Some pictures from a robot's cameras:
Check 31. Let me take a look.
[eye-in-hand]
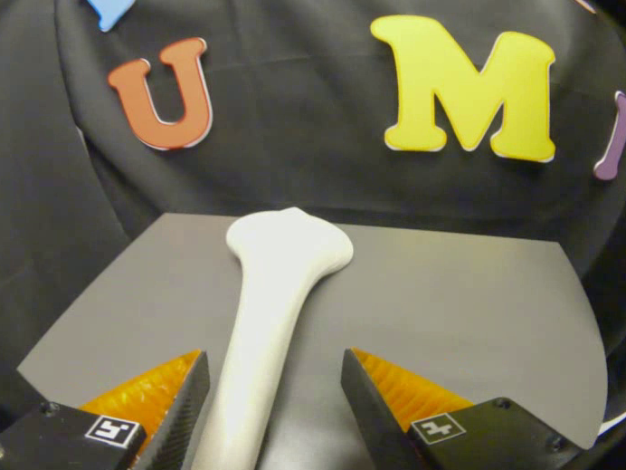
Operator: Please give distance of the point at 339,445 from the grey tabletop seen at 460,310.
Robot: I get 14.8cm.
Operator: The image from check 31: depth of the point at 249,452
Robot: Looks like 9.9cm.
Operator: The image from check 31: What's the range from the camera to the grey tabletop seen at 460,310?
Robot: Looks like 20.6cm.
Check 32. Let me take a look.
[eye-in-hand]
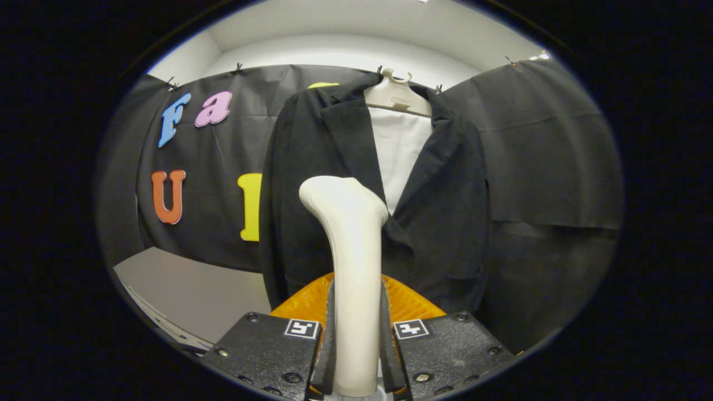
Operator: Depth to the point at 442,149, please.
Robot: 24.2cm.
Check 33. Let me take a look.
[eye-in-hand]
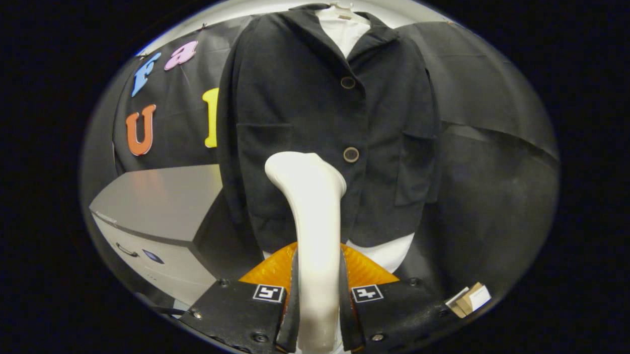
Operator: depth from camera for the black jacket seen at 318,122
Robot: Roughly 20.2cm.
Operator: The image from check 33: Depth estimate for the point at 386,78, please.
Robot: Maybe 19.9cm.
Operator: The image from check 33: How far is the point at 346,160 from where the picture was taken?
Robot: 21.4cm, roughly.
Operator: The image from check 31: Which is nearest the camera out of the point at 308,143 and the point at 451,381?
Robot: the point at 451,381
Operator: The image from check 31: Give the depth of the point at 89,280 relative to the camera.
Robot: 64.9cm from the camera.
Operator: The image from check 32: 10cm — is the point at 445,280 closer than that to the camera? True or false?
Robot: false
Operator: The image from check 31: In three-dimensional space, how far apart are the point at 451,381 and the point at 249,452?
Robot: Just about 13.3cm.
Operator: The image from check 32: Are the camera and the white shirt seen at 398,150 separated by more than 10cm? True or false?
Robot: true
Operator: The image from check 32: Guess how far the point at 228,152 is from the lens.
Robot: About 55.2cm.
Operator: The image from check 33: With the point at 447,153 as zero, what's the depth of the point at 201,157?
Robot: My estimate is 17.8cm.
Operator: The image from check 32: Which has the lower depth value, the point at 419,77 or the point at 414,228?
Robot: The point at 414,228.
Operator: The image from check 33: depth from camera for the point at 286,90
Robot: Its depth is about 18.5cm.
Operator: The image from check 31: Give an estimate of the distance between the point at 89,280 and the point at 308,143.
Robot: Close to 73.4cm.
